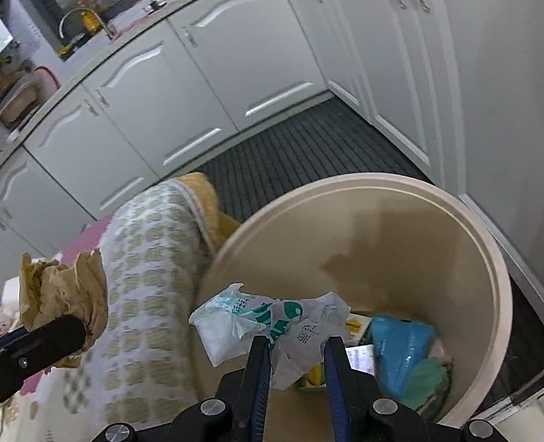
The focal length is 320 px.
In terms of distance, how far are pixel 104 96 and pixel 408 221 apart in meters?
1.405

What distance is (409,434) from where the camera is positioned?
0.184ft

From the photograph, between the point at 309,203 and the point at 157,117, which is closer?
the point at 309,203

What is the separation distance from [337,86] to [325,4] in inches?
18.94

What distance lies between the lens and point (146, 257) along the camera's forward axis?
0.254 m

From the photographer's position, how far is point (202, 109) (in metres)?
1.378

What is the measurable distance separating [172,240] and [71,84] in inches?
52.91

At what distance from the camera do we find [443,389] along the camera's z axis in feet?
1.030

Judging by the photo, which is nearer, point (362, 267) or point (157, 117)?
point (362, 267)

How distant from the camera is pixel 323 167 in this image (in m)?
1.109

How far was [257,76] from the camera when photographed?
1.330 meters

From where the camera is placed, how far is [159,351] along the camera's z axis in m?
0.189

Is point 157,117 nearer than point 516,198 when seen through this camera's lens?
No

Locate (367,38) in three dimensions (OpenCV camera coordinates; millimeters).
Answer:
(233, -481, 690)

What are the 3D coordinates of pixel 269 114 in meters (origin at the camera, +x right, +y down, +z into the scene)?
(-0.017, -0.513, 1.457)

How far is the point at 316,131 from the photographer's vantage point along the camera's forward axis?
1291mm

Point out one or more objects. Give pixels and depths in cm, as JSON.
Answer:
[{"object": "bin", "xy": [391, 210], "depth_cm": 30.0}]

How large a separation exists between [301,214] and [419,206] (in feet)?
0.406
